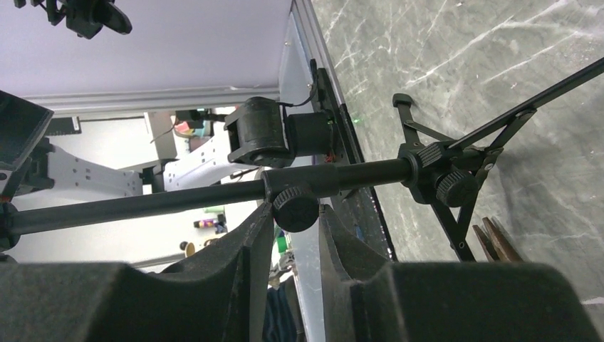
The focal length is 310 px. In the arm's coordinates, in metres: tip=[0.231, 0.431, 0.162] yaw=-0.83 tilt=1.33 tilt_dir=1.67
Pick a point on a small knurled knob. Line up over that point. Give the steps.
Small knurled knob: at (458, 185)
Where the gripper would land: (441, 192)
Gap right in the picture ≈ 0.006 m
Gap up in the picture ≈ 0.005 m
Picture right, in the arm's axes = (cos(yaw), sin(yaw)) = (cos(-0.83), sin(-0.83)) = (0.675, -0.738)
Picture up, in the arm's axes = (-sin(yaw), cos(yaw)) = (0.738, 0.675)
Move = gap right * picture right + gap up * picture up = 0.006 * (0.675, -0.738) + 0.005 * (0.738, 0.675) = (0.008, -0.001) m
New position = tip + move = (0.231, 0.431) + (0.008, -0.001) = (0.239, 0.430) m
Length of the move = sqrt(0.008^2 + (-0.001)^2) = 0.008 m
Lined up before the move (within 0.02 m)? 0.008 < 0.02, so yes
